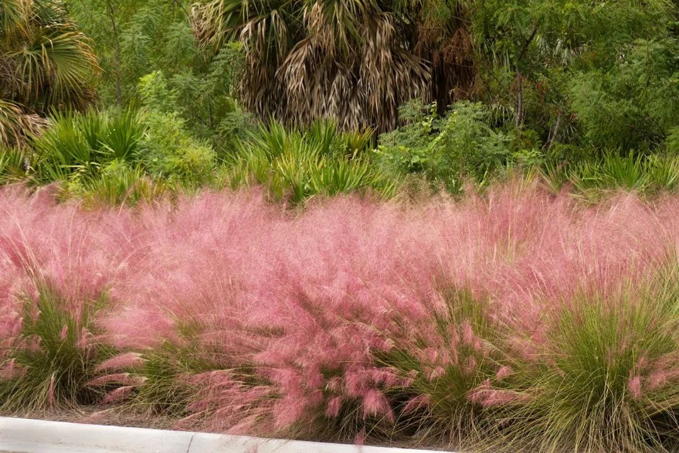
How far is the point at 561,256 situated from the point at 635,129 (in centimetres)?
833

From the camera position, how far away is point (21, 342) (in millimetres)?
6375

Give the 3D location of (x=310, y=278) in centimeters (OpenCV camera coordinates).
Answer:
(-18, 31, 545)

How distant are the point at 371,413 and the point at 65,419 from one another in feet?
7.10

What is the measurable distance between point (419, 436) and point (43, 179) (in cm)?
995

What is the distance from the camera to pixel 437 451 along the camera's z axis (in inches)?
202

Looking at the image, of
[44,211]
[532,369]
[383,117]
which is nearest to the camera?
[532,369]

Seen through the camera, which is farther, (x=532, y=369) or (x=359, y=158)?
(x=359, y=158)

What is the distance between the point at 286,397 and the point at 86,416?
1.87m

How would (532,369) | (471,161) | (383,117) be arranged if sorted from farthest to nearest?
(383,117)
(471,161)
(532,369)

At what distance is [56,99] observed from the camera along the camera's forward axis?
18.9 metres

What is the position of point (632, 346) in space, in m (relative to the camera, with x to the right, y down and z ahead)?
(1.61, 0.66, 5.00)

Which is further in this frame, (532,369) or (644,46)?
(644,46)

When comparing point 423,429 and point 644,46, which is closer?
point 423,429

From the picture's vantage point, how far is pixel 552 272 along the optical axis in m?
5.49

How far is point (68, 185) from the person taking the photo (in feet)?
40.1

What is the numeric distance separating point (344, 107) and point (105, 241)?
10431 mm

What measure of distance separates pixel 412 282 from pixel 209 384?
1.43 m

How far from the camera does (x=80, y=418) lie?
245 inches

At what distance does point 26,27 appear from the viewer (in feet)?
59.4

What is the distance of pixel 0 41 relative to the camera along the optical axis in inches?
719

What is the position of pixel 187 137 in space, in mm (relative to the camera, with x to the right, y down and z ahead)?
(-2196, -1281, 13070)

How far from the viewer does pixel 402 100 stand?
1698 cm
